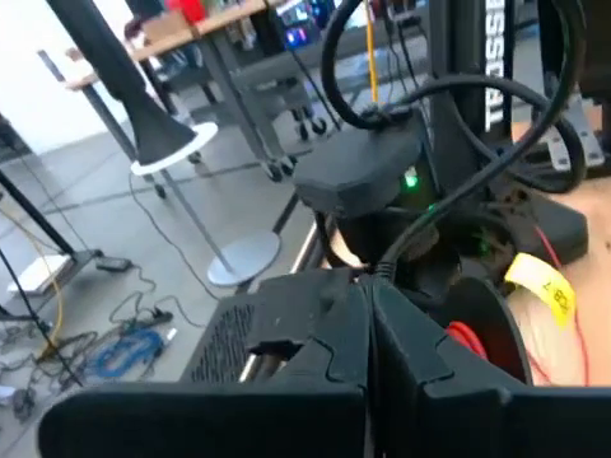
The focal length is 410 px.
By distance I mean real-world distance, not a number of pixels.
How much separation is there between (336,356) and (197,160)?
11.948 ft

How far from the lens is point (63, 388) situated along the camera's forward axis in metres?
1.793

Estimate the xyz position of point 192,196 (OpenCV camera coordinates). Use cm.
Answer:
(-81.2, -23.5, 304.7)

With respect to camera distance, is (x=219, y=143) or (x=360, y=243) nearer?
(x=360, y=243)

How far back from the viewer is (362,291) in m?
0.096

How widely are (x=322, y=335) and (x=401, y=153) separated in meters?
0.137

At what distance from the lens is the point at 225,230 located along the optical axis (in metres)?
2.406

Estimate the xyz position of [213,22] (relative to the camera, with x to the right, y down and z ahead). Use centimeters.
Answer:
(-46.7, -105.4, 212.9)

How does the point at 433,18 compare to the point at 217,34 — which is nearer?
the point at 433,18

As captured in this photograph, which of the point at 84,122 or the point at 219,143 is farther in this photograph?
the point at 84,122

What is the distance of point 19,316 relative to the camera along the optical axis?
7.606 feet

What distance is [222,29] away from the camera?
225.7 cm

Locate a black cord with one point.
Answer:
(452, 199)

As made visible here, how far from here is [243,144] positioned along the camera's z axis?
3455 mm

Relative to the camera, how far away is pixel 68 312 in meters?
2.345

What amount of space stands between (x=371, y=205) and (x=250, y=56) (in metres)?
2.525

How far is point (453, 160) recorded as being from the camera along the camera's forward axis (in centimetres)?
25.2

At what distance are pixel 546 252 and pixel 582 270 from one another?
0.039m
